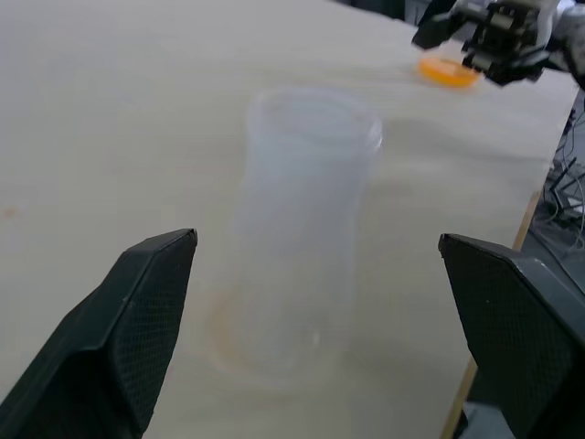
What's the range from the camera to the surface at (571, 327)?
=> 57 mm
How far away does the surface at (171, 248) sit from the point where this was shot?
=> 80 mm
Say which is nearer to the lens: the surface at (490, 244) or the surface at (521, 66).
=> The surface at (490, 244)
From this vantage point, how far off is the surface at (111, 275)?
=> 68 mm
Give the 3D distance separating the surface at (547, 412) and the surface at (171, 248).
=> 77 mm
